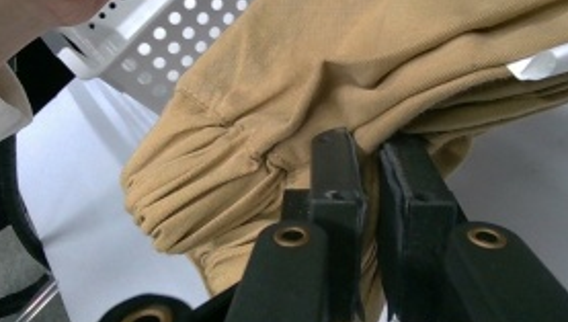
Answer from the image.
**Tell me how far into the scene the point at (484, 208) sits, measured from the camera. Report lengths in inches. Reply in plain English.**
Estimated at 8.8 inches.

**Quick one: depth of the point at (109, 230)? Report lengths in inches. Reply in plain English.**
Depth: 13.5 inches.

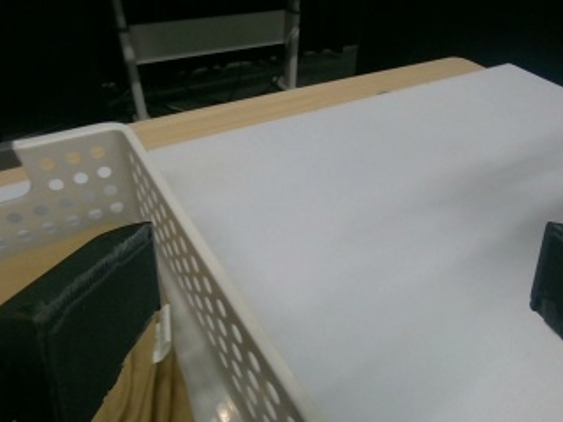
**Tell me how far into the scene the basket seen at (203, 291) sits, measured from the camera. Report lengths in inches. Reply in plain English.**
Estimated at 7.8 inches.

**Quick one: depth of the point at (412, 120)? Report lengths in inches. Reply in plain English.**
Depth: 18.0 inches.

